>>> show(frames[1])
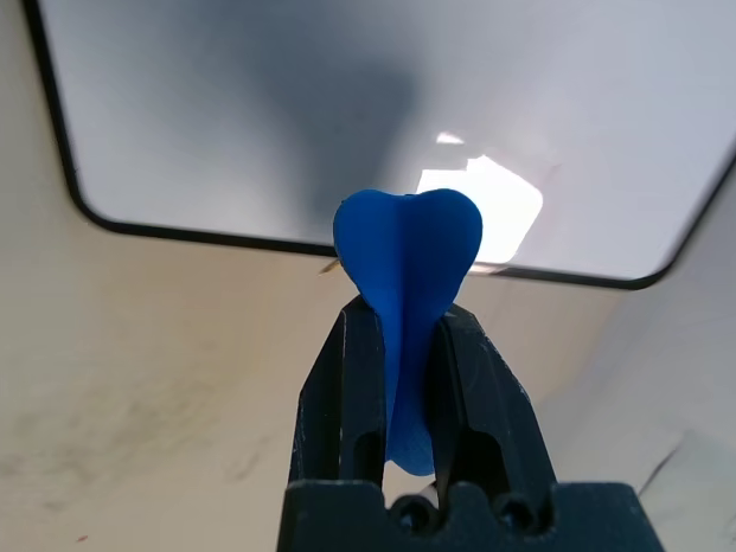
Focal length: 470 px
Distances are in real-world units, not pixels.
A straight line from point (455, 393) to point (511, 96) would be 9 cm long.
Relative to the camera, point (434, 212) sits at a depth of 10 cm.
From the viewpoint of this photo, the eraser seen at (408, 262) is 11 cm away.
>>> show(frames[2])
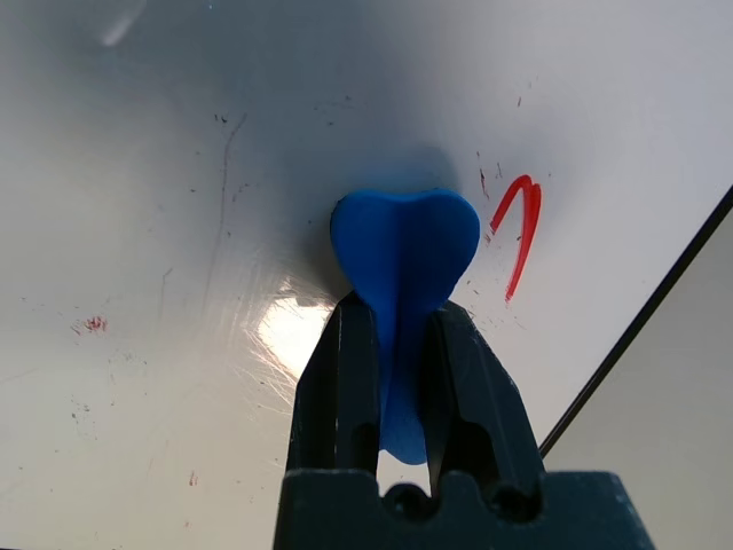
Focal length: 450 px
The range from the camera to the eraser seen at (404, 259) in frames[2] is 11 cm.
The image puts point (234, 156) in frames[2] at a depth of 11 cm.
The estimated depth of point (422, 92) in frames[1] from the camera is 13 cm.
